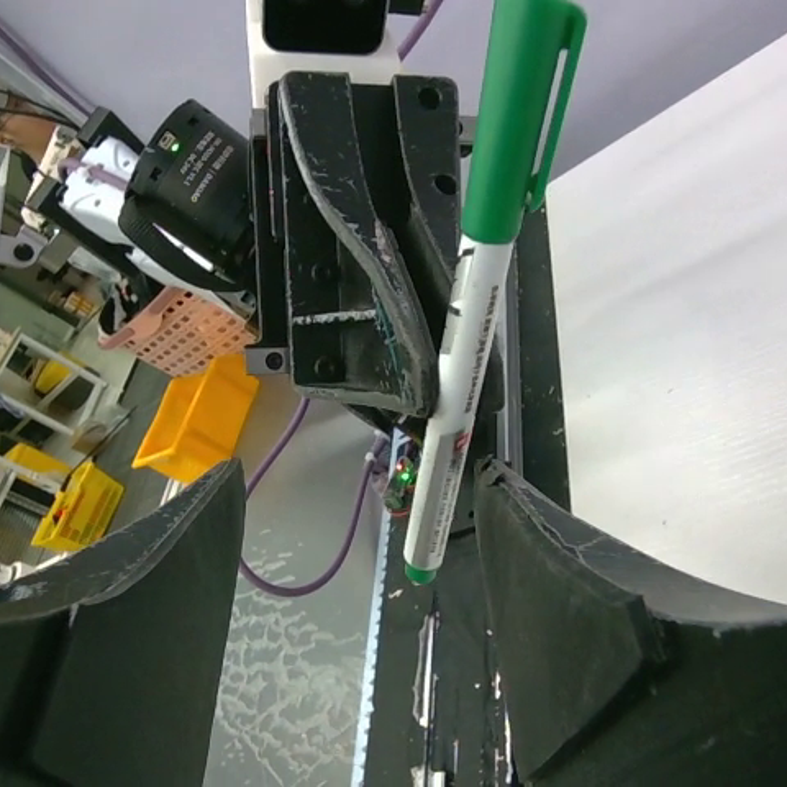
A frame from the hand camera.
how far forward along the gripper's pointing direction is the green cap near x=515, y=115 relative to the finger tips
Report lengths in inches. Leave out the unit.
0.6
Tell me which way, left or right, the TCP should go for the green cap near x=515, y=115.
right
